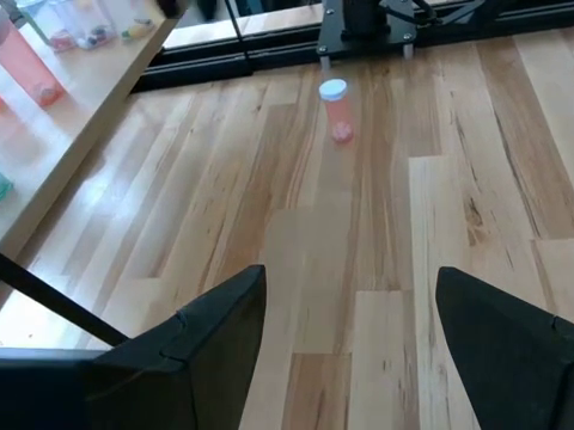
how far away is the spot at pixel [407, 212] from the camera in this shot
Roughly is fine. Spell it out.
Three hundred twenty-five millimetres
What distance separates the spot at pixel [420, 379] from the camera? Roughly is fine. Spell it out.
Two hundred forty millimetres
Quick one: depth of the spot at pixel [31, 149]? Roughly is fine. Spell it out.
Two hundred sixty millimetres
